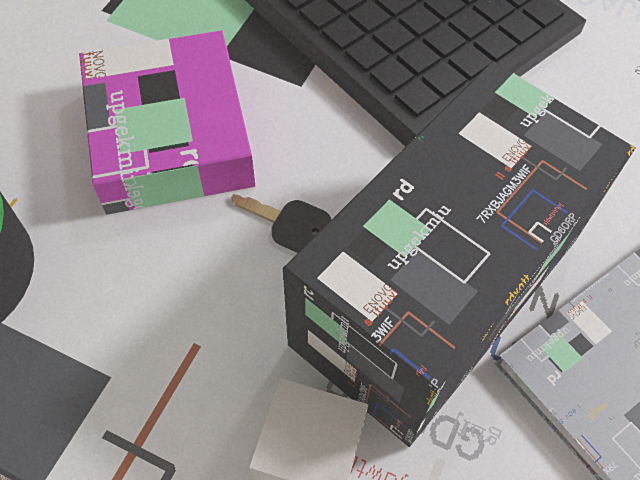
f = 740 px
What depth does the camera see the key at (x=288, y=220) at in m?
About 0.349 m.
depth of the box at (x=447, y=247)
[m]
Close to 0.260 m.
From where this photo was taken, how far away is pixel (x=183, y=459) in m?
Depth: 0.297 m.
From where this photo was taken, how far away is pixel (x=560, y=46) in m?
I'd say 0.405 m.
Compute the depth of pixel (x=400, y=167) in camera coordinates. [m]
Roughly 0.277 m.
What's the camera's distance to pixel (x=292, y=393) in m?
Its depth is about 0.275 m.
